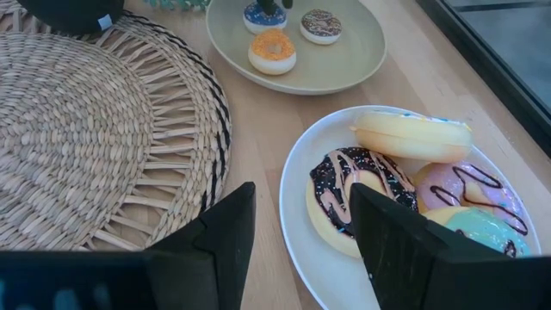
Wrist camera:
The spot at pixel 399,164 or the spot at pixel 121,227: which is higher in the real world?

The spot at pixel 399,164.

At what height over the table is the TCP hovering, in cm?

10.5 cm.

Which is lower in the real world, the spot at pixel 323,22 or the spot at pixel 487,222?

The spot at pixel 323,22.

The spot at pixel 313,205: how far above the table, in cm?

2.6 cm.

